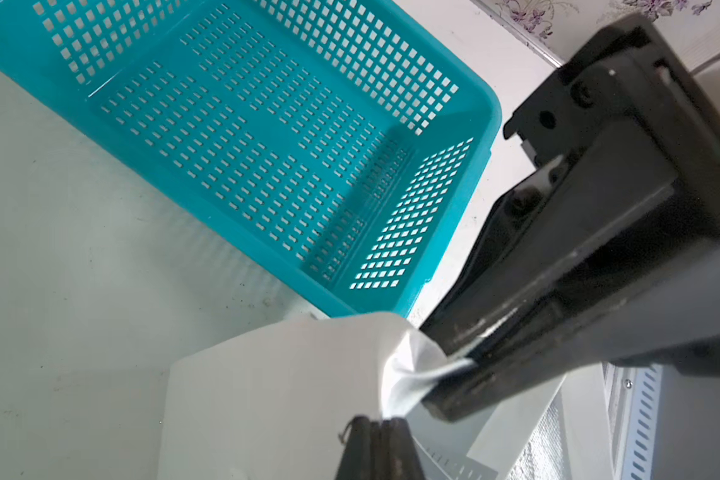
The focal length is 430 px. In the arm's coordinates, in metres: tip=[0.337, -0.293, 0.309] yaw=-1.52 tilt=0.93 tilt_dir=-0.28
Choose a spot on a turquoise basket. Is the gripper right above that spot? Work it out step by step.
Turquoise basket: at (187, 26)
Spot straight below the gripper: (239, 399)
Gap right in the image ≈ -0.091 m
Gap up in the image ≈ 0.327 m
Image right, in the arm's axes = (cos(yaw), sin(yaw)) = (cos(-1.52), sin(-1.52)) = (0.051, -0.999)
Image up, in the arm's axes = (-sin(yaw), cos(yaw)) = (0.999, 0.051)
Move = gap right × image right + gap up × image up = -0.091 × (0.051, -0.999) + 0.327 × (0.999, 0.051) = (0.322, 0.108) m
Goal = tip + move = (0.337, -0.293) + (0.322, 0.108) = (0.659, -0.185) m
Length of the move = √(0.322² + 0.108²) = 0.340 m
Lined up (within 0.02 m)? 0.340 ≥ 0.02, so no
